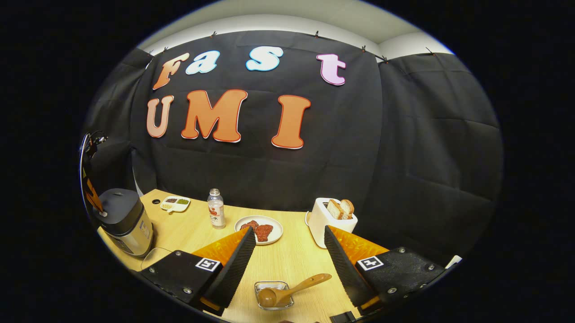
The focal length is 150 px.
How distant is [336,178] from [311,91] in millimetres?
576

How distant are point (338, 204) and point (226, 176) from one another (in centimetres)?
57.7

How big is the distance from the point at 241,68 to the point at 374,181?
1083mm

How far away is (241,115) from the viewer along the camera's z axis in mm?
671

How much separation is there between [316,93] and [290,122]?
241mm

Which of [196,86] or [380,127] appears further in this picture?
[380,127]

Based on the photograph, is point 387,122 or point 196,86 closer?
point 196,86

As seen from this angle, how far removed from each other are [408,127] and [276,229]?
895 mm

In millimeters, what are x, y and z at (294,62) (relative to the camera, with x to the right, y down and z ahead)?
(38, -670, 631)

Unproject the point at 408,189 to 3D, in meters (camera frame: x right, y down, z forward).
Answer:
(0.606, 0.138, 0.529)

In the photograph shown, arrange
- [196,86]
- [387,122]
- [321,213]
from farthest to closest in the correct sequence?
[387,122]
[196,86]
[321,213]

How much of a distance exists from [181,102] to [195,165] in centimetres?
43.1

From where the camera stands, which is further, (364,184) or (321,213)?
(364,184)

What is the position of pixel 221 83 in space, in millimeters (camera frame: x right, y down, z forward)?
(-362, -502, 605)

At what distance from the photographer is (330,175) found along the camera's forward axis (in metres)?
0.792

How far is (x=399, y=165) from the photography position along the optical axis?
0.613 meters

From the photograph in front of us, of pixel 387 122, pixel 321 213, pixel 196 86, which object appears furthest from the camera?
pixel 387 122

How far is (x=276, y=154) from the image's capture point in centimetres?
73.6

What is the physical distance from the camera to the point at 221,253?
0.083 meters

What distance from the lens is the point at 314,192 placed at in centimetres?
80.6

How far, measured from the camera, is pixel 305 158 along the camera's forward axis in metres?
0.757

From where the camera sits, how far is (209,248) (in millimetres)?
85

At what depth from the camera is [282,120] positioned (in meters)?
0.702
